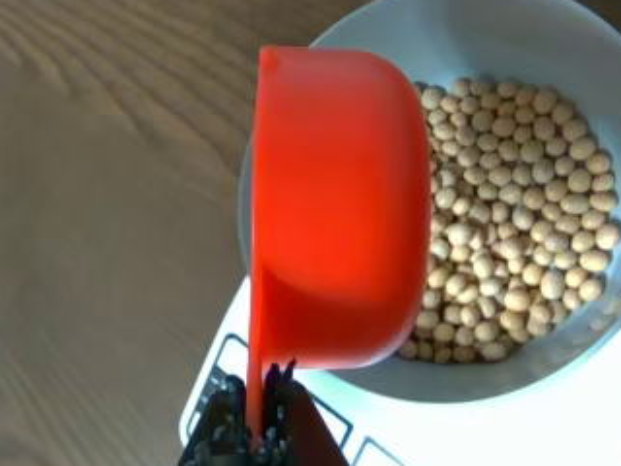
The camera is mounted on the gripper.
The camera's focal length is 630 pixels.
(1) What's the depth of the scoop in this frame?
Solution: The distance from the camera to the scoop is 9.8cm.
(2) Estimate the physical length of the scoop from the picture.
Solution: Along its longest axis, the scoop measures 5.5cm.
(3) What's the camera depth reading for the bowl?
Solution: Looking through the camera, the bowl is about 19.3cm away.
